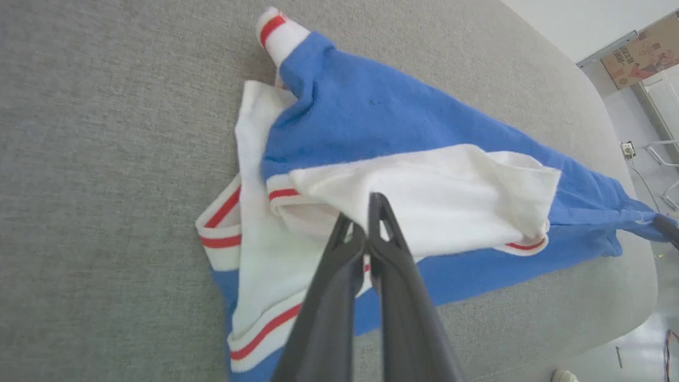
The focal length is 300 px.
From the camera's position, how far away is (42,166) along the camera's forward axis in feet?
0.386

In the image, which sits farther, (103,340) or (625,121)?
(625,121)

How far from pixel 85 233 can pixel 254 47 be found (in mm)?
121

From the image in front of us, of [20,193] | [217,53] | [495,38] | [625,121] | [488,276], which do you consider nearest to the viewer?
[20,193]

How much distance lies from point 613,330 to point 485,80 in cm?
34.1

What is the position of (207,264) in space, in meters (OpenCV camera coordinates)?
(-0.060, 0.033, 0.141)

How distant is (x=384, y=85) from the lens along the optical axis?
17.9cm

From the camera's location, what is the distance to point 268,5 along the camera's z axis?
18.1 cm

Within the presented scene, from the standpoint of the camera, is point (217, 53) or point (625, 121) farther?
point (625, 121)

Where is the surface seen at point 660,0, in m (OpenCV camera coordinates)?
(1.317, -0.784, 1.074)

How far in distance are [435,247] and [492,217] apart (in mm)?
39

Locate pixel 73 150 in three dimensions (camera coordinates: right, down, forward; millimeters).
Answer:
(-107, -17, 123)

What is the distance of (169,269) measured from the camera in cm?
13.4

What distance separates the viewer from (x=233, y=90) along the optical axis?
15.9 cm

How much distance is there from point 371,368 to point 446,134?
0.157 meters

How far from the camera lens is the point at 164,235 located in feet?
0.440

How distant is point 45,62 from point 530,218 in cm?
22.9

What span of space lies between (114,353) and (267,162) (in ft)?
0.324

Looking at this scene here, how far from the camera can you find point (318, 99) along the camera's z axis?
0.153m

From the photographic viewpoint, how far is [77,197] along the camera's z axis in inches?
4.78

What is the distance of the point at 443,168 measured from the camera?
132 millimetres

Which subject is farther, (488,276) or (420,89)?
(488,276)

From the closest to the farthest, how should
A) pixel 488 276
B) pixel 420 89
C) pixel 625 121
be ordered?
1. pixel 420 89
2. pixel 488 276
3. pixel 625 121
